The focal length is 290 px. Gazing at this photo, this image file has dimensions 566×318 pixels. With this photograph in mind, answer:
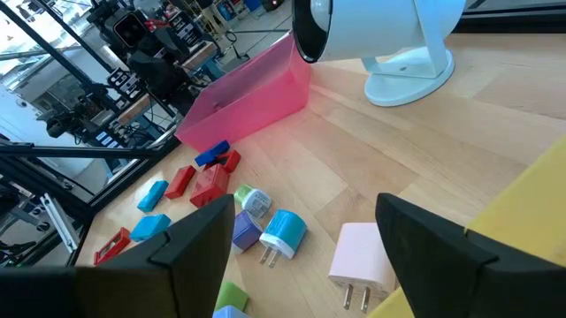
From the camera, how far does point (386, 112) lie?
0.331 meters

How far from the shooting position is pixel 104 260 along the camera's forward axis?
0.459 metres

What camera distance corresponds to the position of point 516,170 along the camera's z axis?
0.203 metres

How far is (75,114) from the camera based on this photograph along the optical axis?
1.869 m

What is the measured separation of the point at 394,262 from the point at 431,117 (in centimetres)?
23.7

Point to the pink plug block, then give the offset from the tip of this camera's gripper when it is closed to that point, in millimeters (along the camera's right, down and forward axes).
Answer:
(363, 256), offset (44, 48, 85)

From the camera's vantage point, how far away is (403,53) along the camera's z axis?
1.229ft

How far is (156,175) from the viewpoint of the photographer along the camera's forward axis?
63.7 cm

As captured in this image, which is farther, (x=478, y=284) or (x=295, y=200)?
(x=295, y=200)

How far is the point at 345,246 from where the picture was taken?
0.209 meters

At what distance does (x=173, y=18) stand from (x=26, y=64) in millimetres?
3640

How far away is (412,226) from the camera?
0.081 meters

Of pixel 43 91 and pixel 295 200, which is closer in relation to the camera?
pixel 295 200

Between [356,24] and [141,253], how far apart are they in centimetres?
25.5

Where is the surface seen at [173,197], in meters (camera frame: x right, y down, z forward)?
(-0.189, 0.066, 0.493)

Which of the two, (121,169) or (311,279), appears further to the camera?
(121,169)

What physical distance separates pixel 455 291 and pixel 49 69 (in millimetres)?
4172

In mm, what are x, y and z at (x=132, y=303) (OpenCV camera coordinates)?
(-25, 24, 47)
